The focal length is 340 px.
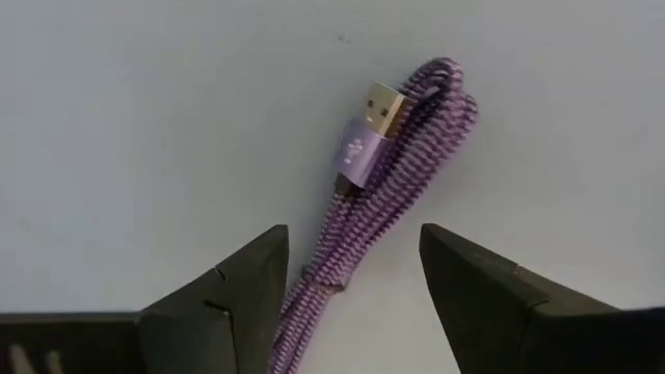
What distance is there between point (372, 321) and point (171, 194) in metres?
0.099

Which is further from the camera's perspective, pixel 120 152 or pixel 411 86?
pixel 120 152

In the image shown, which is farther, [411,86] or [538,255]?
[538,255]

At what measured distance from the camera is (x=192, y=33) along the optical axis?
0.378ft

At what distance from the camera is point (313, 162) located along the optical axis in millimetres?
124

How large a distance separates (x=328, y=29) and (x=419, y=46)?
30mm

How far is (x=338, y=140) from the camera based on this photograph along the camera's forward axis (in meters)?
0.121

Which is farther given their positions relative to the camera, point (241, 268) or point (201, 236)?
point (201, 236)

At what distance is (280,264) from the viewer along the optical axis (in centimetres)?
8.9

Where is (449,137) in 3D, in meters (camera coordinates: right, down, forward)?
(0.036, -0.014, 0.102)

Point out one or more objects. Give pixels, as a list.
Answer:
- purple cable (390, 156)

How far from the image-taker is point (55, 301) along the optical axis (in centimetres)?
16.3

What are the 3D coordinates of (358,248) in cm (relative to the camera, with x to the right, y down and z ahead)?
(1.0, 2.3, 12.0)

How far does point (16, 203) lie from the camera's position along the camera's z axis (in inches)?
5.79

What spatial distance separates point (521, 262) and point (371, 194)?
6.6cm

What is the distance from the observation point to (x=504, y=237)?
0.125m

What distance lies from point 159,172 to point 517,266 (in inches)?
4.98

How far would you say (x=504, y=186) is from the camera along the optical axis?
11.9 cm
